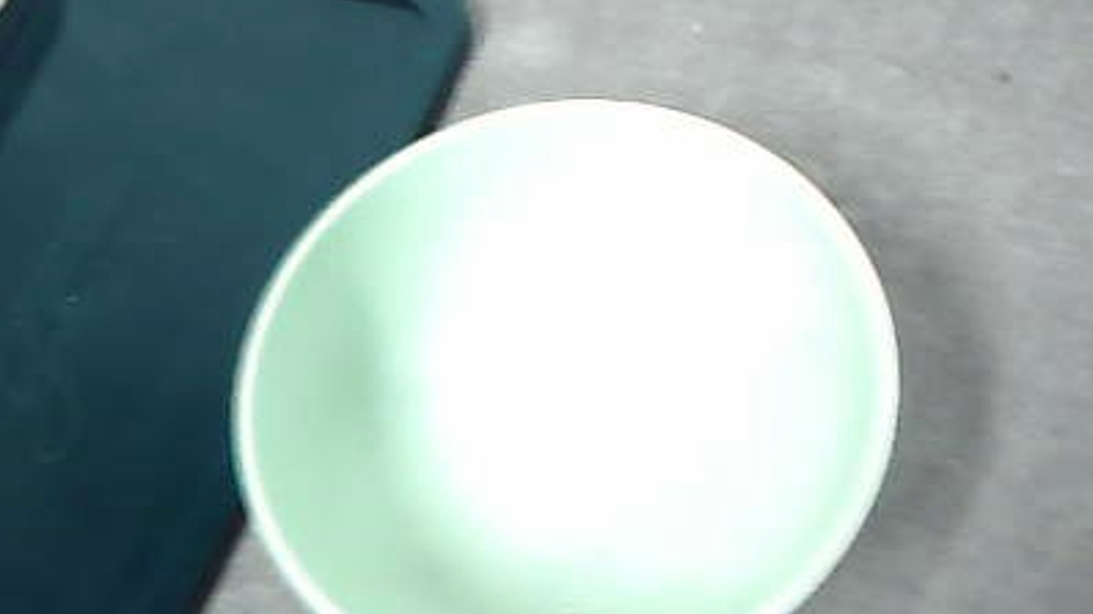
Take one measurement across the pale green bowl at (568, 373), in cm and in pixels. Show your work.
Actual size ≈ 13.9 cm
Edge pixels: (235, 449), (893, 349)
Size in the image = √((893 − 235)² + (449 − 349)²) = 666 px
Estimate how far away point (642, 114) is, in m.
0.295
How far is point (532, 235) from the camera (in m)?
0.330
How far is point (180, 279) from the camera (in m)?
0.360
